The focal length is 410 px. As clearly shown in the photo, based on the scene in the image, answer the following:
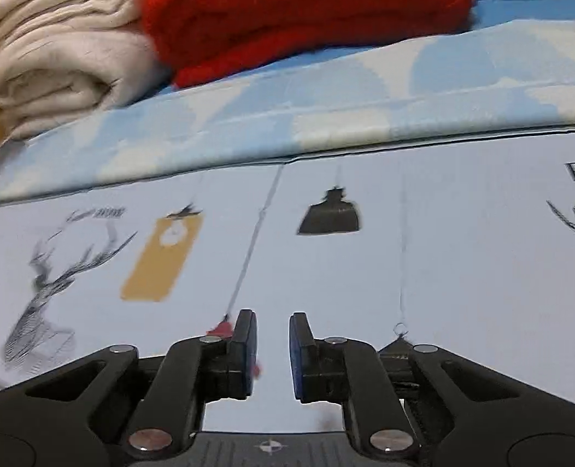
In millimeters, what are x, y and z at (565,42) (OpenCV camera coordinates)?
(421, -283, 464)

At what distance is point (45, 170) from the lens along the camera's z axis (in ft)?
2.215

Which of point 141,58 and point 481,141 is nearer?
point 481,141

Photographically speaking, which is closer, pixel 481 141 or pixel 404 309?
pixel 404 309

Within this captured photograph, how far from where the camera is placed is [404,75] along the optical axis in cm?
52.1

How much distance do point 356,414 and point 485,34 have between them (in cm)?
64.4

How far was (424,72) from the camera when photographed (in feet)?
1.673

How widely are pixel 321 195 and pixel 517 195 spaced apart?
7.42 inches

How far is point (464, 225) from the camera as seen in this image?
0.320 meters

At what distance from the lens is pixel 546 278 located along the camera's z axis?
0.258 m

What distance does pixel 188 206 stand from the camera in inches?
17.94

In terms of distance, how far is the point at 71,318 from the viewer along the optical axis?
0.375 meters

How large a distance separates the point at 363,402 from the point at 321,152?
1.351 feet

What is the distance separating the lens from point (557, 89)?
40.2 centimetres

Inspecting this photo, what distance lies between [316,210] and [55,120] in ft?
2.509

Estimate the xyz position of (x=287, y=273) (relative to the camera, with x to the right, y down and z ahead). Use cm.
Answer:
(0.0, 3.3, 34.2)

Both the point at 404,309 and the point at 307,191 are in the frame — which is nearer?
the point at 404,309
